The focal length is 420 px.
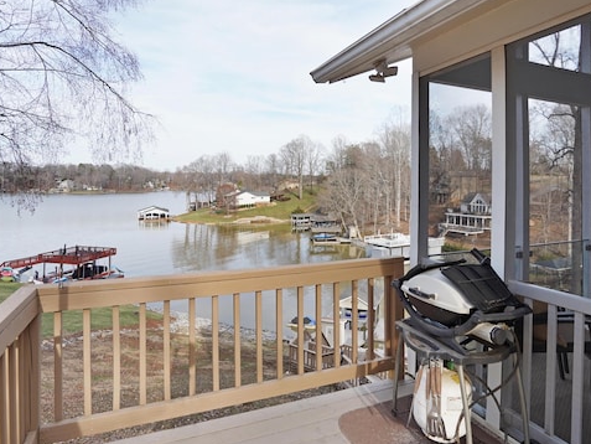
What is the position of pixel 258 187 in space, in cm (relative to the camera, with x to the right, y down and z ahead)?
(-75, -71, 868)

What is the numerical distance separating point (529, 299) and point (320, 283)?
3.90 ft

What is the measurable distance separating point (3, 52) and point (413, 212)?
5590 mm

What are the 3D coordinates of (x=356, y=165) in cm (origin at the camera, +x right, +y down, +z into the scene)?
(140, -128, 940)

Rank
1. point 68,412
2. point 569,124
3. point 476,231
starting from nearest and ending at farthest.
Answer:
point 569,124
point 476,231
point 68,412

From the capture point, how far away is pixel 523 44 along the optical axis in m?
2.07

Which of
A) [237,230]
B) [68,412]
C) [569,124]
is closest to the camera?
[569,124]

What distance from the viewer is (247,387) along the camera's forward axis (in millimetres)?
2498

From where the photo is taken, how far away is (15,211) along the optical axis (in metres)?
5.54

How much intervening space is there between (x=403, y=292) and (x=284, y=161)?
7796 millimetres

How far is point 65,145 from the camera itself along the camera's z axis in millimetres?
5808

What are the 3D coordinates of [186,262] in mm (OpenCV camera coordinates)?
(-1775, 661, 6988)

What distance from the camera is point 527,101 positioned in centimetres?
215

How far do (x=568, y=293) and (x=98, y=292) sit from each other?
2.33 m

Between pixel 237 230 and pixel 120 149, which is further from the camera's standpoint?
pixel 237 230

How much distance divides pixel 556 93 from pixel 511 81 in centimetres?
23

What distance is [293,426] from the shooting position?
2.36 meters

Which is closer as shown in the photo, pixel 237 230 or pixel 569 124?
pixel 569 124

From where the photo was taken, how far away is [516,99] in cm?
216

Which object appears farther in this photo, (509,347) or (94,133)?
(94,133)

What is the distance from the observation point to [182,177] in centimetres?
698

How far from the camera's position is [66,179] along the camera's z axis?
18.9ft

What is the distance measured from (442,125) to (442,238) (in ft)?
2.47
